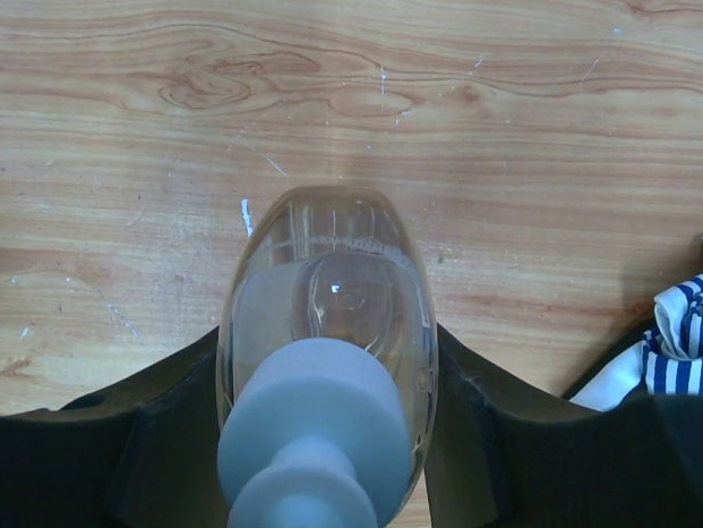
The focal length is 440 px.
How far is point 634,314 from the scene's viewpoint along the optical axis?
0.258 m

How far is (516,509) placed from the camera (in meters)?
0.060

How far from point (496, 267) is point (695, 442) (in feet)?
0.738

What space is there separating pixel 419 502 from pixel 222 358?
224 millimetres

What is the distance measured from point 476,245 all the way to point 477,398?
179 mm

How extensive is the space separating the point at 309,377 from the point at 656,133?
257mm

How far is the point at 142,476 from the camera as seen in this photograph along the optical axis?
6.6 centimetres

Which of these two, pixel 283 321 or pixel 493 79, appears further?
pixel 493 79

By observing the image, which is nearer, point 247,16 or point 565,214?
point 247,16

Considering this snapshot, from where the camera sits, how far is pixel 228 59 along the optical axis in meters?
0.223

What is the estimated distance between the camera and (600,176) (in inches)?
9.52

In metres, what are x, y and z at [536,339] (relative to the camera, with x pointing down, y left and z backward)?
(0.044, -0.109, -0.258)

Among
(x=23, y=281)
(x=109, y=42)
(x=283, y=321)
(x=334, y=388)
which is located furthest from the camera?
(x=23, y=281)

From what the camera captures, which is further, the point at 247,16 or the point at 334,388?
the point at 247,16

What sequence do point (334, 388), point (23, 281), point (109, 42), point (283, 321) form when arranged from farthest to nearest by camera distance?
point (23, 281) > point (109, 42) > point (283, 321) > point (334, 388)

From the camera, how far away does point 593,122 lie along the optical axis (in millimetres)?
236

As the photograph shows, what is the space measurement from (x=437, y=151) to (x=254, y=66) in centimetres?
10.5

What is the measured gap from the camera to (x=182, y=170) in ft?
0.761

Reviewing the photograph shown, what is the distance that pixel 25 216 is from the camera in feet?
0.764

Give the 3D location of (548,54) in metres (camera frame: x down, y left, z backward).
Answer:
(-0.110, -0.104, -0.229)

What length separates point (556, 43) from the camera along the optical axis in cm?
22.8

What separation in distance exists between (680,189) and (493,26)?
5.51 inches

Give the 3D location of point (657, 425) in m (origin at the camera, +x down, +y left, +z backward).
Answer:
(0.013, -0.024, -0.034)
